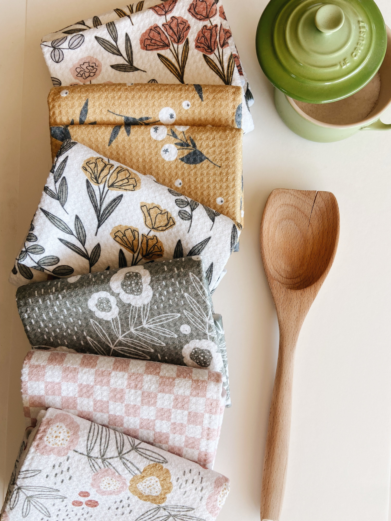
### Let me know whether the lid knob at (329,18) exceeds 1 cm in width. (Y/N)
Y

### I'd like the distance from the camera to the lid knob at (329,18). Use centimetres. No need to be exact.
Somewhere near 47 cm.

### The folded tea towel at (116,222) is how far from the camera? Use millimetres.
Close to 490 mm.

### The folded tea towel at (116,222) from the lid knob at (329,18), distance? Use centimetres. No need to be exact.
Just about 24 cm.

